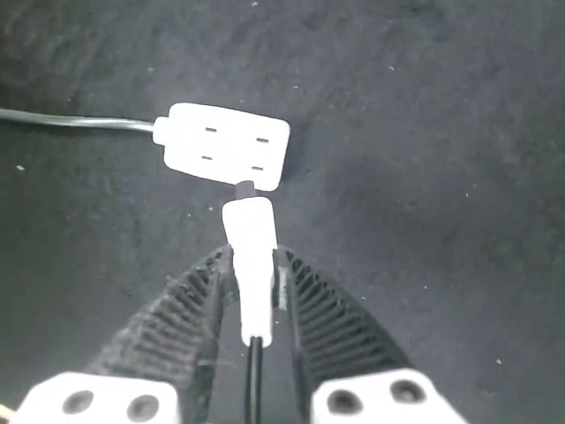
I'd like to know the width of the white outlet socket block at (226, 145). (in centimetres) Reply in plain English.
Answer: It's about 3.1 centimetres across.
Estimate the actual length of the white outlet socket block at (226, 145). (in centimetres) Reply in plain English.
Answer: Somewhere around 5.8 centimetres.
Give the 3D distance separating the white outlet socket block at (226, 145) and the white two-prong plug at (252, 231). (in centimetres) Reply in plain English.
Answer: Just about 5.4 centimetres.
